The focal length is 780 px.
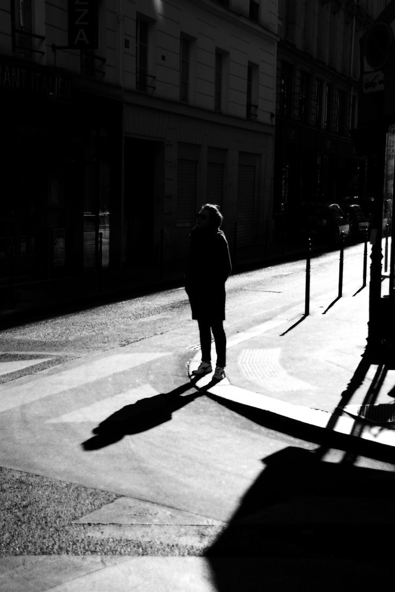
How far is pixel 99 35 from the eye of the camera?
18.7 m

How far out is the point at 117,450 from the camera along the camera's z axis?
5700mm

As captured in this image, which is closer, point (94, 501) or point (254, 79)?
point (94, 501)

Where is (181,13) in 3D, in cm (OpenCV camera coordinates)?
(-45, -817, 2260)

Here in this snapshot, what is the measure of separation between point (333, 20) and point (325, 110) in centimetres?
479

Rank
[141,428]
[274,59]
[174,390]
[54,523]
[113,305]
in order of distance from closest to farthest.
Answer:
[54,523], [141,428], [174,390], [113,305], [274,59]

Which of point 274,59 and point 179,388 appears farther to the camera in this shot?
point 274,59

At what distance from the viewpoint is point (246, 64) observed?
27477 mm

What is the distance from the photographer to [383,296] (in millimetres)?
9397

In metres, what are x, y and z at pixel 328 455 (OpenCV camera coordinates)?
(0.97, 1.18, 5.76)

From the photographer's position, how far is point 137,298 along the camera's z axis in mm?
14638

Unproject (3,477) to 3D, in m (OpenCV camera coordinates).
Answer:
(-1.26, 1.18, 5.05)

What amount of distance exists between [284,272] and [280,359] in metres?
10.8

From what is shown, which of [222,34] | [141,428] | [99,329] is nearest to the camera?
[141,428]

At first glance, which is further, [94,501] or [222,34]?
[222,34]

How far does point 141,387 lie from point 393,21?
190 inches

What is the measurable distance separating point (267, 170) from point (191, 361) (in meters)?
22.5

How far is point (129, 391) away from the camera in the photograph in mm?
7490

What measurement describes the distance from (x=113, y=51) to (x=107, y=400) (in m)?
13.9

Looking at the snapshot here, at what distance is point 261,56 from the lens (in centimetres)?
2878

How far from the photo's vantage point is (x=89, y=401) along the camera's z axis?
7076 mm

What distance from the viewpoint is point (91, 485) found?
4957 mm

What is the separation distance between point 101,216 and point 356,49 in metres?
28.9
